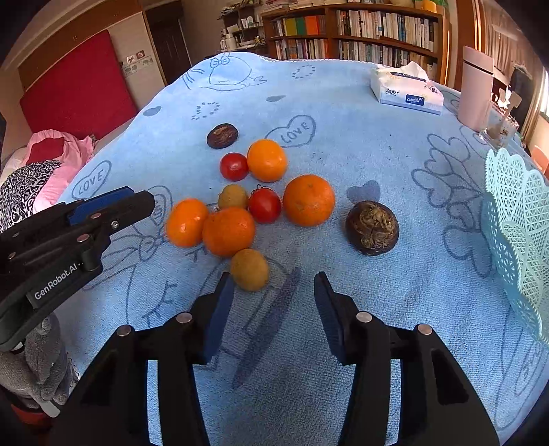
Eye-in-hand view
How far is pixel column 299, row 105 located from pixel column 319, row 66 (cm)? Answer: 22.4cm
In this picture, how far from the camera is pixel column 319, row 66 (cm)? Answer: 38.6cm
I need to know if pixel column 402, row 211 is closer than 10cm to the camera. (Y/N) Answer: N
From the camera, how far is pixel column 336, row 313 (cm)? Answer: 7.8cm
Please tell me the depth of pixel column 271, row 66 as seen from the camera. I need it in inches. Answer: 16.9in
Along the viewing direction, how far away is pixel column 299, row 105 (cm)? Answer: 28.7cm
